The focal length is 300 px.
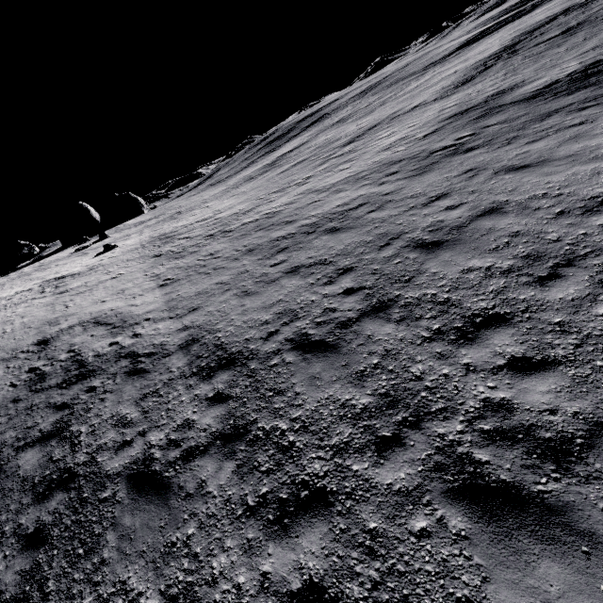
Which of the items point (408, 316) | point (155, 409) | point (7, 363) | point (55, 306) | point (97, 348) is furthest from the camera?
point (55, 306)

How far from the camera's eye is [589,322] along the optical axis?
4.48m

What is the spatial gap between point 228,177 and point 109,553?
2581 inches

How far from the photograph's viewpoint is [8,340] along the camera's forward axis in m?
14.9

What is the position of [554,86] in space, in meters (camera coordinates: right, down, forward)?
(10.99, -9.35, 13.09)

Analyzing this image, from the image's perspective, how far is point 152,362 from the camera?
922cm

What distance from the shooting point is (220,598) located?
3.88 metres

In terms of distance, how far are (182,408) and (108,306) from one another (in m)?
10.2

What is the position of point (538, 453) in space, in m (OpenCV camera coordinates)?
(2.80, 1.80, 3.57)

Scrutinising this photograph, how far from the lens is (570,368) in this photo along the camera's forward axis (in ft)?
13.5

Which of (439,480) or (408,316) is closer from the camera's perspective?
(439,480)

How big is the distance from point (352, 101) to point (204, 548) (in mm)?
66374

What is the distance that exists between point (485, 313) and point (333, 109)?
225 ft

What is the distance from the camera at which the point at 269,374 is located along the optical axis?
263 inches

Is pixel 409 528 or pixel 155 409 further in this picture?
pixel 155 409

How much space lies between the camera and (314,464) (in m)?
4.68

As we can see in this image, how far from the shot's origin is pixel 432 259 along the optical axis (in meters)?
7.32

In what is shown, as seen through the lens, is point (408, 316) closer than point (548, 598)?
No

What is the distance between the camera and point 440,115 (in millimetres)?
17984

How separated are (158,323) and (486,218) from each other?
1105 centimetres

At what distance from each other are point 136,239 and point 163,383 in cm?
3060

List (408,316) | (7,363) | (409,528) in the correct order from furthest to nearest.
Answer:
(7,363) → (408,316) → (409,528)

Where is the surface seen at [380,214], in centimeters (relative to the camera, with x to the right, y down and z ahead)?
(279, -309, 1068)
